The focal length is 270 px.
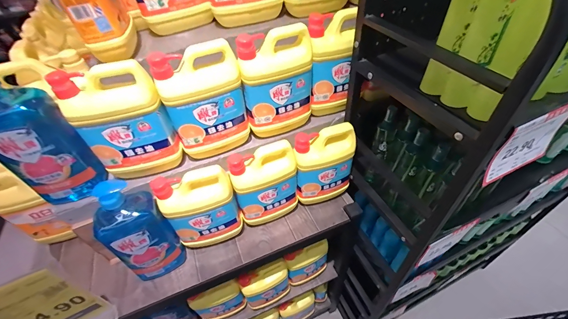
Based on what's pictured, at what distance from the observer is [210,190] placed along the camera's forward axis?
21.36 inches

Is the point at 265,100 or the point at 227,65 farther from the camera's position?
the point at 265,100

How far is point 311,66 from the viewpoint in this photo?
0.552 meters

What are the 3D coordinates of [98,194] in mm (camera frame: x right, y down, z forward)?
(-315, 60, 455)

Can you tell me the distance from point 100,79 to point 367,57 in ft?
1.551

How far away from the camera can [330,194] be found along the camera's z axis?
0.707 meters

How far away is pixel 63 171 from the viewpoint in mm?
469

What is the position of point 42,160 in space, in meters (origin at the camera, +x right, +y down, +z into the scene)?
(-0.398, 0.001, 0.442)

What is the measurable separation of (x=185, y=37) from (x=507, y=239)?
1415mm

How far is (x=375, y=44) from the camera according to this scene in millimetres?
510

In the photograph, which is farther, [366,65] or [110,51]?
[366,65]

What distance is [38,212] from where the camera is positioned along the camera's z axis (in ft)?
1.987

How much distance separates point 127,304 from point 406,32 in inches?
31.67

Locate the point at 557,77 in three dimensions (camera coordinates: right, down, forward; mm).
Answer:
(385, -116, 377)

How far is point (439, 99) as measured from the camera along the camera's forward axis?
0.414 meters

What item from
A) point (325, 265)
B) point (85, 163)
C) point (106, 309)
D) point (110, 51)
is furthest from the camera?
point (325, 265)

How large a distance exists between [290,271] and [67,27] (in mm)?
851

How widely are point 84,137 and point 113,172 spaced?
0.090 meters

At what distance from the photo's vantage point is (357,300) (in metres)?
1.022

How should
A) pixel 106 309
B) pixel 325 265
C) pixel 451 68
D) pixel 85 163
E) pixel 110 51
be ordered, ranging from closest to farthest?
pixel 451 68, pixel 110 51, pixel 85 163, pixel 106 309, pixel 325 265

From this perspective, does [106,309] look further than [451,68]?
Yes

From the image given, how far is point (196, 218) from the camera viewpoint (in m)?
0.558

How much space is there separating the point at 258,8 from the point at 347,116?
0.967 ft
